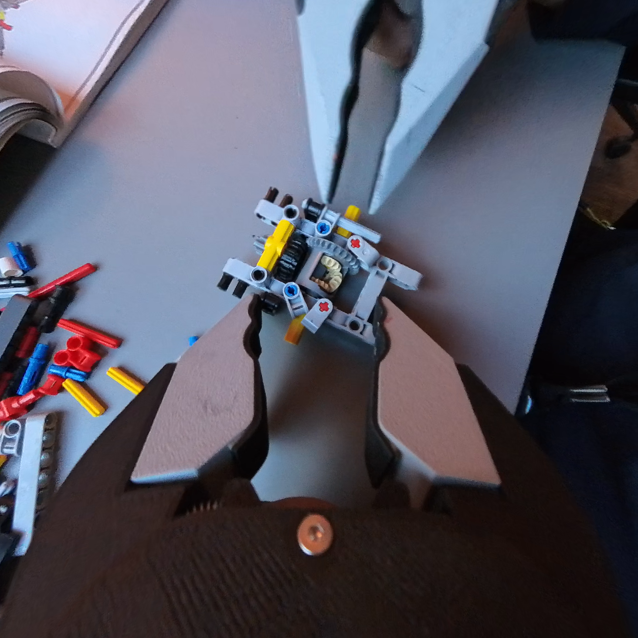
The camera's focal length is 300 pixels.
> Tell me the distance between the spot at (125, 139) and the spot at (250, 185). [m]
0.081 m
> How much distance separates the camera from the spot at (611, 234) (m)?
0.250 m
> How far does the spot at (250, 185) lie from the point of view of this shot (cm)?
17.3 cm
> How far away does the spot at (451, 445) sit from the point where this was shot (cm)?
6.7 cm
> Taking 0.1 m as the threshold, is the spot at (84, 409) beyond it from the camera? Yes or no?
Yes
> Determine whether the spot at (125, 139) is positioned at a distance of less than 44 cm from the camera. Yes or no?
Yes
